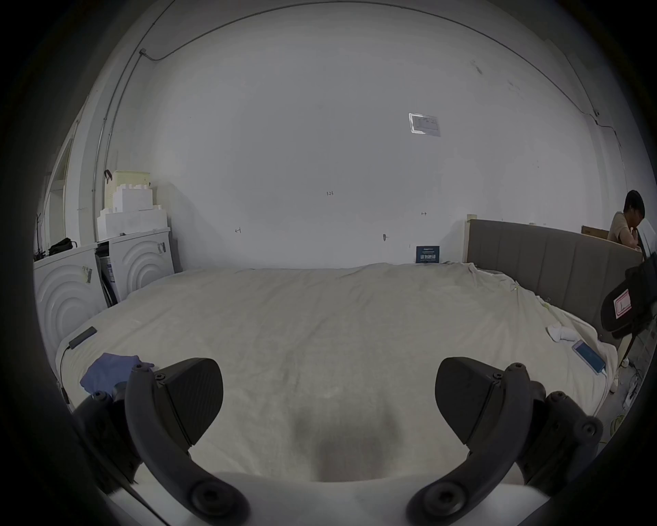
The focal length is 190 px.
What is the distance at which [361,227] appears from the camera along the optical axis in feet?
3.888

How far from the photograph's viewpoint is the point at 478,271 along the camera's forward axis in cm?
83.1

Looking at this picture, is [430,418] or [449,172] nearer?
[430,418]

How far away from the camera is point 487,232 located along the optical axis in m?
0.847

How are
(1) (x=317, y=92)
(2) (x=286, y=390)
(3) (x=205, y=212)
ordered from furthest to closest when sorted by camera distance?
1. (3) (x=205, y=212)
2. (1) (x=317, y=92)
3. (2) (x=286, y=390)

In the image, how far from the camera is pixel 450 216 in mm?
1130

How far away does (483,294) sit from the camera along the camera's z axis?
61.3cm

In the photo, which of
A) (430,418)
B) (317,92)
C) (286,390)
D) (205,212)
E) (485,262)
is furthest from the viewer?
(205,212)

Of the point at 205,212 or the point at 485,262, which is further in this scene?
the point at 205,212

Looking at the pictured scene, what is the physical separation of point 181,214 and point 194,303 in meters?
0.999

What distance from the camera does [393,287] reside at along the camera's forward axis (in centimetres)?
79.3

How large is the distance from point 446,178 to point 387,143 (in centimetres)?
45.7

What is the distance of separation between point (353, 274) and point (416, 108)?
1215 millimetres

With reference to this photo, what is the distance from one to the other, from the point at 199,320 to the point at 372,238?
102.7 cm

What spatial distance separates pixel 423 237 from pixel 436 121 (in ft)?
2.791

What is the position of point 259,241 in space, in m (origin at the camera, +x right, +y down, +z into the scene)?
(-0.461, -0.148, 1.236)

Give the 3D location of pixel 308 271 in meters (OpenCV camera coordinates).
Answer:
(-0.117, 0.045, 1.093)

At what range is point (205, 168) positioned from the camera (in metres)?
1.128

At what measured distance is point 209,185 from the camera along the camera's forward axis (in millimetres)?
1159

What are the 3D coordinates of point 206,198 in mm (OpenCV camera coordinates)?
(-896, -477, 1182)

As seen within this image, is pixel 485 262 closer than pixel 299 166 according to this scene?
Yes

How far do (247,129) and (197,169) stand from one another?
483 millimetres

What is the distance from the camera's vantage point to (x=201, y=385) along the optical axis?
0.202 feet
